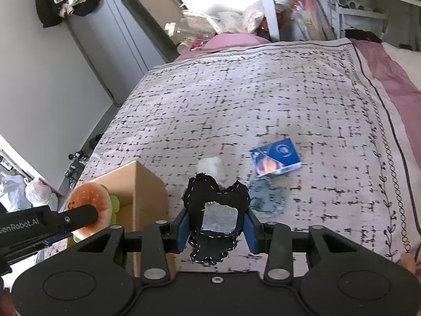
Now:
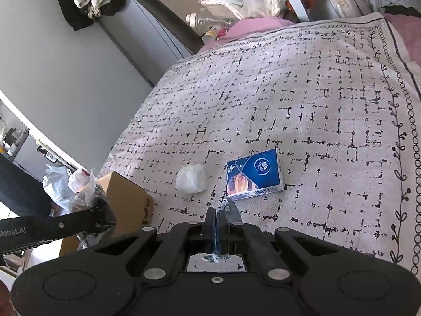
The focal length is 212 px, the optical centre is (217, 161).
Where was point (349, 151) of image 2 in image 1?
[339, 140]
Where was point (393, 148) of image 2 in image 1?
[369, 137]
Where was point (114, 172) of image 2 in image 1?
[138, 161]
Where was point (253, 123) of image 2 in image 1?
[259, 121]
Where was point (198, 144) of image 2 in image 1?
[206, 139]
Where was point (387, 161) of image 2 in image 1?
[366, 145]
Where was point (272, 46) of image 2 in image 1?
[257, 60]
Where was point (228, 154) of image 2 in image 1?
[242, 146]
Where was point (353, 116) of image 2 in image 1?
[338, 116]
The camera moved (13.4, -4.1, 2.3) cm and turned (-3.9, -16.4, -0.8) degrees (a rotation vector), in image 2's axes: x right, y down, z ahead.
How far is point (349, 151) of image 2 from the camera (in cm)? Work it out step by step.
Same point in image 1: (339, 140)
Lens distortion: too large to triangulate
Depth ~ 22.5 cm
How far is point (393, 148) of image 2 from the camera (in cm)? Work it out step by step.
Same point in image 1: (369, 137)
Lens distortion: too large to triangulate
Depth ~ 19.2 cm
